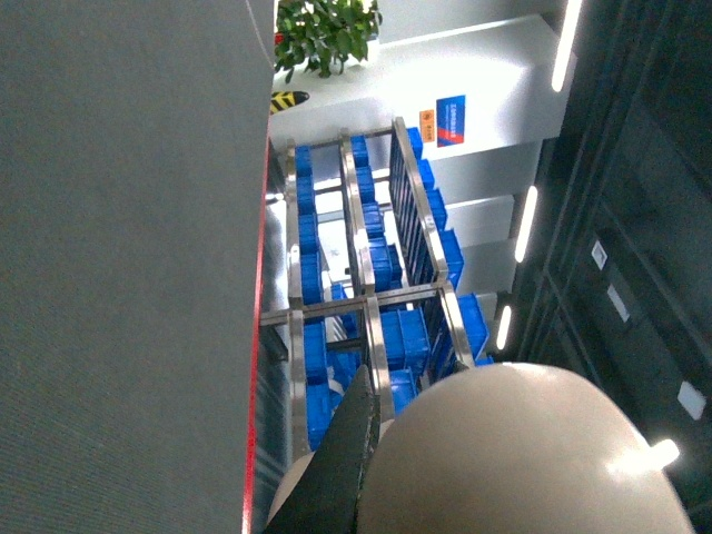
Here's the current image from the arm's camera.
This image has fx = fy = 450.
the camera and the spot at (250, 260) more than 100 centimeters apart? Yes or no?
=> no
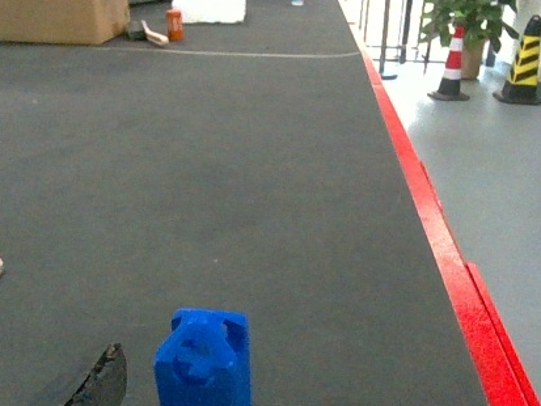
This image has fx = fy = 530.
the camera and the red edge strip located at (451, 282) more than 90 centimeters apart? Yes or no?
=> no
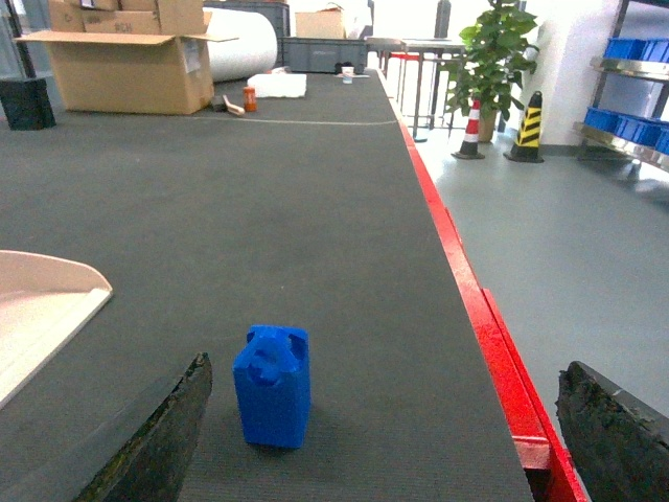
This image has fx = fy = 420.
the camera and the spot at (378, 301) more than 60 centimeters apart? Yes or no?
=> no
